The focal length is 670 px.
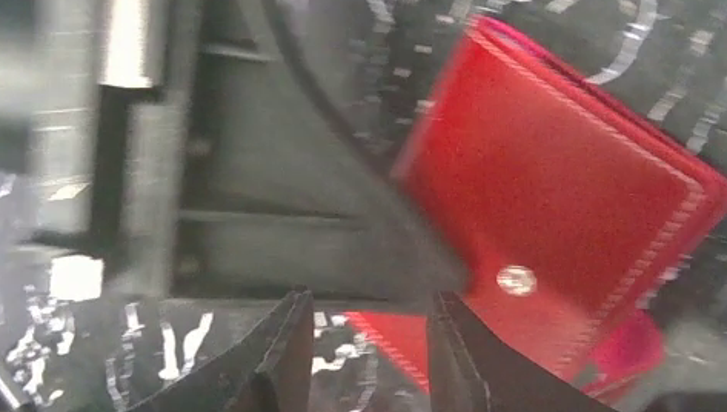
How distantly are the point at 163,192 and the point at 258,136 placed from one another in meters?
0.026

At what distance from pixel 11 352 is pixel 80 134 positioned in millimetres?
390

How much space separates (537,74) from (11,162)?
12.7 cm

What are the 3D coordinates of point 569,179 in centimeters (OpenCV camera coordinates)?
(5.0, -0.6, 15.9)

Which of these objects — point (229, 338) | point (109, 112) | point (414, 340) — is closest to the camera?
point (109, 112)

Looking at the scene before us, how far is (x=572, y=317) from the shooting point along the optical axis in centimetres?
16.6

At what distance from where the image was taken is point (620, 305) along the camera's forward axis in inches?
6.25

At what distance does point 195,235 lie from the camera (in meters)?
0.162

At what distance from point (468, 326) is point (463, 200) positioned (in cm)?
7.2

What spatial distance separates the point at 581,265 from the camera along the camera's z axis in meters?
0.161

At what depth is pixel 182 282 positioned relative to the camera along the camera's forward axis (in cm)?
16.1

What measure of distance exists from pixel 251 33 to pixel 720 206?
0.110m

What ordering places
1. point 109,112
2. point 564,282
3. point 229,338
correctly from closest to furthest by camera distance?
1. point 109,112
2. point 564,282
3. point 229,338

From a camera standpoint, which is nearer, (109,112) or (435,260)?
(109,112)

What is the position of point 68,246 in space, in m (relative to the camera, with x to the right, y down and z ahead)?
(-0.061, 0.009, 0.139)

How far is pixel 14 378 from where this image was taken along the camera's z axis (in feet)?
1.541

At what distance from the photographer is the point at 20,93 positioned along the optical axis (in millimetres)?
146

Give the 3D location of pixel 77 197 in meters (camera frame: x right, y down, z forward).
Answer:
(-0.060, -0.002, 0.140)

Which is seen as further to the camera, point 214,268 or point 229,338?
point 229,338

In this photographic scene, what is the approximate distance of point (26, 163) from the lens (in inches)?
6.25

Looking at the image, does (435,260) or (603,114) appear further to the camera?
(435,260)

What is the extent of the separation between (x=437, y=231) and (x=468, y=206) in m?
0.013

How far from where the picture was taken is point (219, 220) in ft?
0.536
